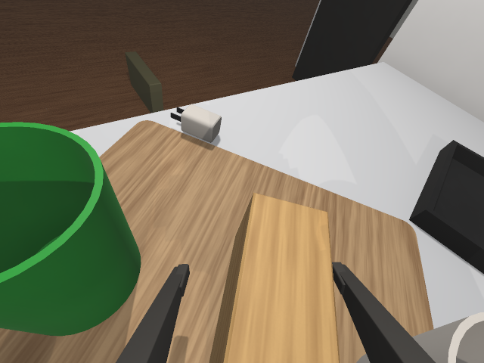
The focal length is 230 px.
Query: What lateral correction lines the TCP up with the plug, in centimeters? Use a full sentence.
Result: To line the gripper up with the plug, it needs to move 5.5 cm left.
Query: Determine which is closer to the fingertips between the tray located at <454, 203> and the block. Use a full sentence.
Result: The hand is nearer to either the tray or the block, and that one is the block.
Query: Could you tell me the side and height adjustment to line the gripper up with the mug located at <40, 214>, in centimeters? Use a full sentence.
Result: In the wrist camera view, aligning the jaws with the mug located at <40, 214> takes a move of 13.9 cm left and 2.1 cm up.
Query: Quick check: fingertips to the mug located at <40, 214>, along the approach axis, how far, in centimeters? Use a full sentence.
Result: Projected onto the approach axis, the distance from the fingertips to the mug located at <40, 214> comes to 2.5 cm.
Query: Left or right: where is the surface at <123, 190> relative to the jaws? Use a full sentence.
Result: To bring the tool in line with the surface at <123, 190>, nudge it left.
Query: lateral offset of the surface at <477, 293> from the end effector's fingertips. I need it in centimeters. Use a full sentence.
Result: Centering the tool tip on the surface at <477, 293> calls for a sideways translation of 21.5 cm right.
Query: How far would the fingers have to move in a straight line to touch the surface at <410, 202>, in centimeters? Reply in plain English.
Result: Straight-line range from the fingertips to the surface at <410, 202>: 24.1 cm.
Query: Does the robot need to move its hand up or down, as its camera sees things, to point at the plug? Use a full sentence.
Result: To line up on the plug, the camera view shows the gripper should go up.
